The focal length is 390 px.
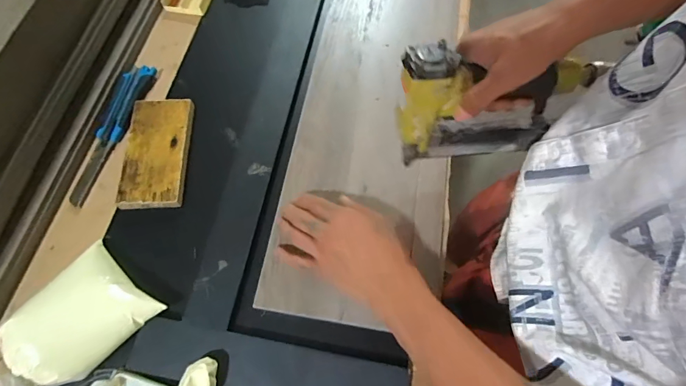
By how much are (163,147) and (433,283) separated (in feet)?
1.23

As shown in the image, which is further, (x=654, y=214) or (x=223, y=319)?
(x=223, y=319)

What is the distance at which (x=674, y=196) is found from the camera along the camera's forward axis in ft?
0.78

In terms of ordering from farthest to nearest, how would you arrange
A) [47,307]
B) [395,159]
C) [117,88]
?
[117,88], [395,159], [47,307]

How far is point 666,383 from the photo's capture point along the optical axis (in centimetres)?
27.4

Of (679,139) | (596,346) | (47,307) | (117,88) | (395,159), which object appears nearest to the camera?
(679,139)

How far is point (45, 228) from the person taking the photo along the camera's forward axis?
47.2cm

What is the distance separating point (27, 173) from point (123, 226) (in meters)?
0.13

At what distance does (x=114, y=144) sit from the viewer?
52.5cm

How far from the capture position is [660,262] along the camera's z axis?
242 mm

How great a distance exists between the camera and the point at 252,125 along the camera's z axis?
0.53m

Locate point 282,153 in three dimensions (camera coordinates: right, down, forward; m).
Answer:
(-0.077, -0.050, 0.504)

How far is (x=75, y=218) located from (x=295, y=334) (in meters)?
0.31

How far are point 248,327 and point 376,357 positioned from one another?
0.14m

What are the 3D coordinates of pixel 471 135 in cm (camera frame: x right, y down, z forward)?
(14.2, -6.4, 43.6)

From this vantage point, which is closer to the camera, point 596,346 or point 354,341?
point 596,346

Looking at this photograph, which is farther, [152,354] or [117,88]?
[117,88]

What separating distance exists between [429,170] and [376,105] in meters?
0.12

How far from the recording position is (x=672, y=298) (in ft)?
0.73

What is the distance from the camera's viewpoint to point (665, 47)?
0.28 meters

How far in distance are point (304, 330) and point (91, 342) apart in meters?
0.21

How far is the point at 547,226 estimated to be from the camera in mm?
371

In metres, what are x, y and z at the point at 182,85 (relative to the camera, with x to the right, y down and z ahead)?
(-0.228, -0.153, 0.562)
